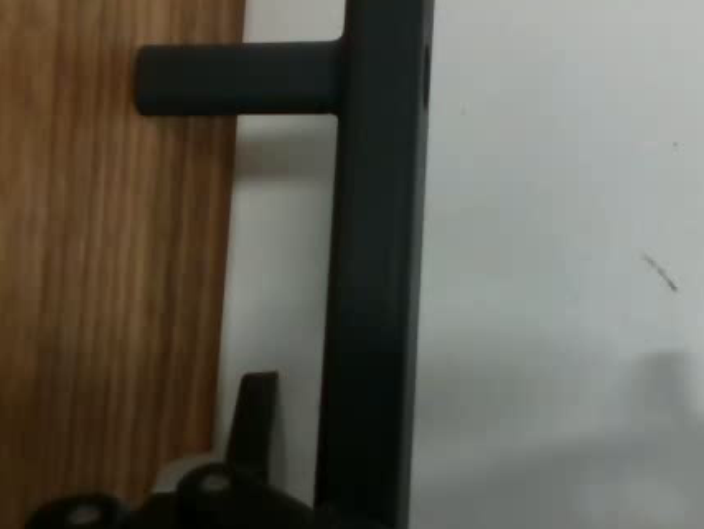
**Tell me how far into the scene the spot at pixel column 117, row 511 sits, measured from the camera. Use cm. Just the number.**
12.5

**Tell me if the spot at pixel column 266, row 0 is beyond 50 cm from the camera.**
no

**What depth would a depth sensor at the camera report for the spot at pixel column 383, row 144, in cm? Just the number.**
17.0

